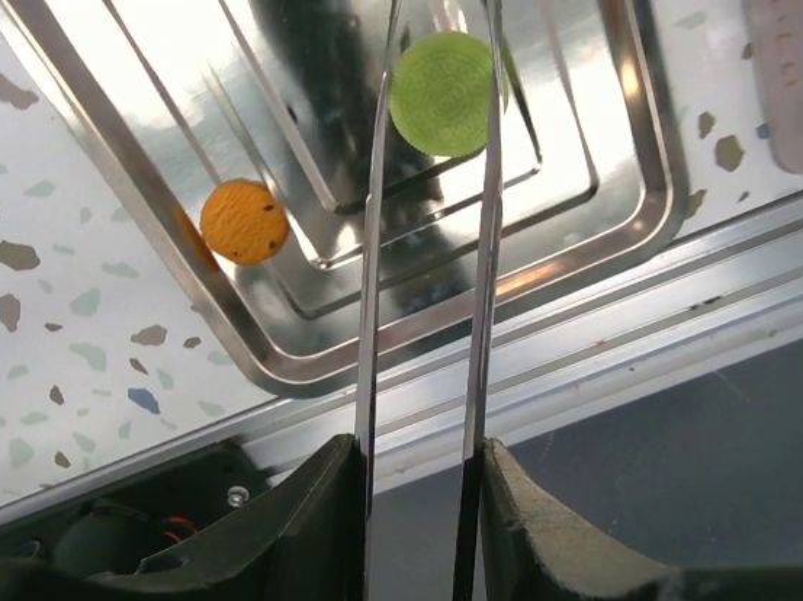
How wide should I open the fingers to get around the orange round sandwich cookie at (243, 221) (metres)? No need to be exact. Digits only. 0.04
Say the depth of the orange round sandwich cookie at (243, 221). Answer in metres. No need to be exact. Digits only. 0.28
